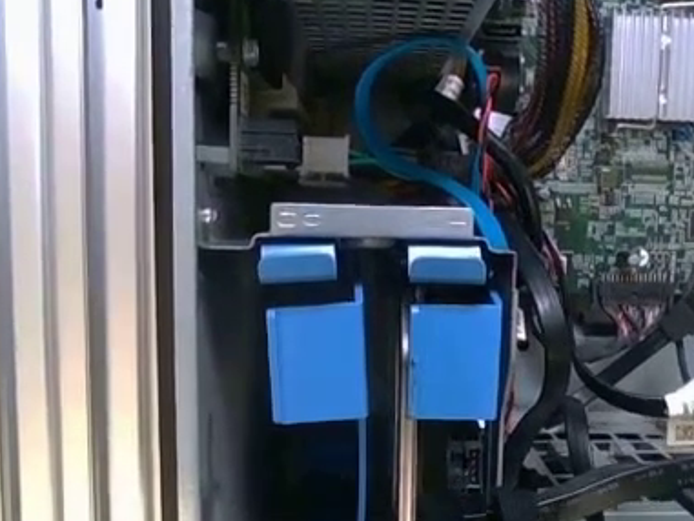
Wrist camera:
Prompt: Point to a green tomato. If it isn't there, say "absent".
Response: absent

